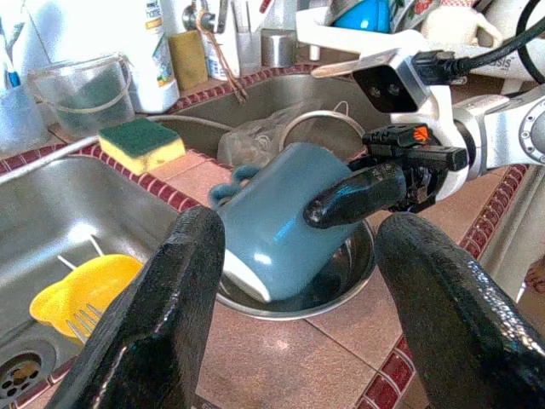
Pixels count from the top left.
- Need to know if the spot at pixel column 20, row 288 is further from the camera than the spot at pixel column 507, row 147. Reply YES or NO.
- YES
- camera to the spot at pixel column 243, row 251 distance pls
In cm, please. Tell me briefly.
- Maybe 20.8 centimeters.
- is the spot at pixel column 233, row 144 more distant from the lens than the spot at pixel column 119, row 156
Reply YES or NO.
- YES
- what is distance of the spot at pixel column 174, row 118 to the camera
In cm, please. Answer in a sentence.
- That's 55.3 centimeters.
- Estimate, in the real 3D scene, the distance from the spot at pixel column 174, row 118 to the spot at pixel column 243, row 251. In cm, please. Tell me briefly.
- Roughly 40.8 centimeters in a straight line.
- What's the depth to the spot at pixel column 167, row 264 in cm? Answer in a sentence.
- The depth is 7.2 centimeters.
